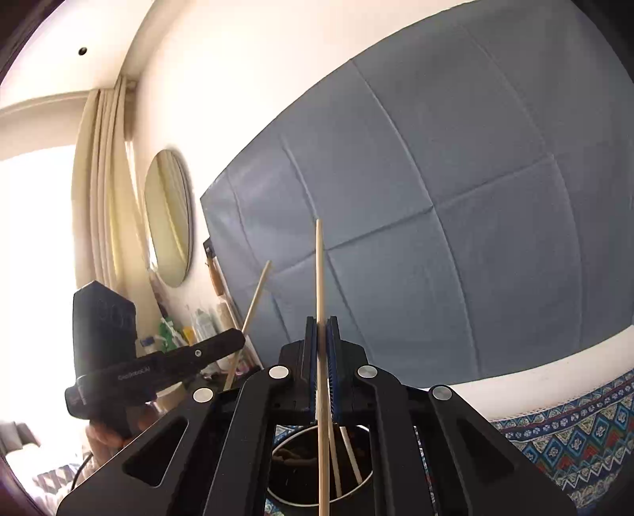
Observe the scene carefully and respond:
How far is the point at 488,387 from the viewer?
30.2 cm

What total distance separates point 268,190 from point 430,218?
0.335 metres

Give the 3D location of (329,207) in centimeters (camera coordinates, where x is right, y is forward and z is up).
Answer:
(2.3, 42.3, 10.1)

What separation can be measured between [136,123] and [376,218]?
1694mm

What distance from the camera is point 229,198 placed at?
58.8 cm

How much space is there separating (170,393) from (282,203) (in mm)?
539

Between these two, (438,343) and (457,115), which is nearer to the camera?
(457,115)

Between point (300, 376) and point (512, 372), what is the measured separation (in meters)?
0.412

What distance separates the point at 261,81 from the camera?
0.444m

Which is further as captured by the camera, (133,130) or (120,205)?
(133,130)

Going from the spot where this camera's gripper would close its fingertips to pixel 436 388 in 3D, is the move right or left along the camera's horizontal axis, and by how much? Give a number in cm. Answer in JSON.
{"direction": "right", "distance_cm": 3.8}

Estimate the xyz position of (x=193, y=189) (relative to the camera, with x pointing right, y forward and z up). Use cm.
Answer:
(-39.9, 69.7, 24.5)

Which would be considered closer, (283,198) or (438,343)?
(438,343)

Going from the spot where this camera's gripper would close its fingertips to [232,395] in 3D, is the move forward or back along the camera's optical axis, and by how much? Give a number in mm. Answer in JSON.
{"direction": "back", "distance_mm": 57}

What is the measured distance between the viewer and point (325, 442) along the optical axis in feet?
0.324

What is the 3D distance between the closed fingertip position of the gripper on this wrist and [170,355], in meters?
0.110

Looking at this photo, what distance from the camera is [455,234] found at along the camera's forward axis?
30.7 centimetres

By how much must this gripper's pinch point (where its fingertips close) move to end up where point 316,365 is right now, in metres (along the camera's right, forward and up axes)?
(-0.001, -0.042, -0.002)

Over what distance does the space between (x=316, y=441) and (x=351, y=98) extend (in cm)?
48.1

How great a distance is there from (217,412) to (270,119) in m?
0.539

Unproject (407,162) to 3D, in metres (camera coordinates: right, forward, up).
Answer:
(0.135, 0.324, 0.153)

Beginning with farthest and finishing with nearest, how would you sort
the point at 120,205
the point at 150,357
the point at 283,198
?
the point at 120,205
the point at 283,198
the point at 150,357

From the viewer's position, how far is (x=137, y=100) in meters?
1.053

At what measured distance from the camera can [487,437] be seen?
4.2 cm

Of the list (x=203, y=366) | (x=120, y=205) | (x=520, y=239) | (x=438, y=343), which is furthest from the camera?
(x=120, y=205)

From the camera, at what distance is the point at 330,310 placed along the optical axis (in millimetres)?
471

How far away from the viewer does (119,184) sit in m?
0.961
